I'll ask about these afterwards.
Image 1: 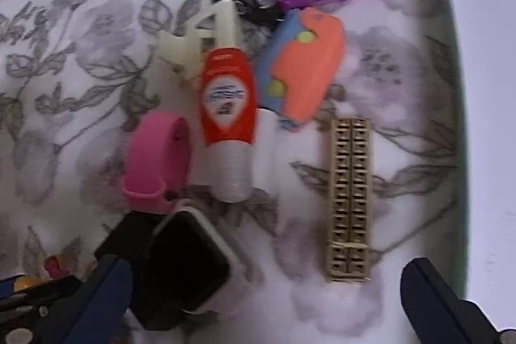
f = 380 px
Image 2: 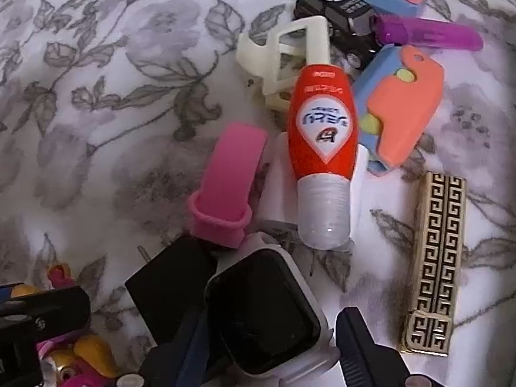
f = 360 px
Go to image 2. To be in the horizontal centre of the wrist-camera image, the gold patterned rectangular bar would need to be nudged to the left.
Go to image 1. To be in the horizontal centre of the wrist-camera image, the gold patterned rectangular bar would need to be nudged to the left.
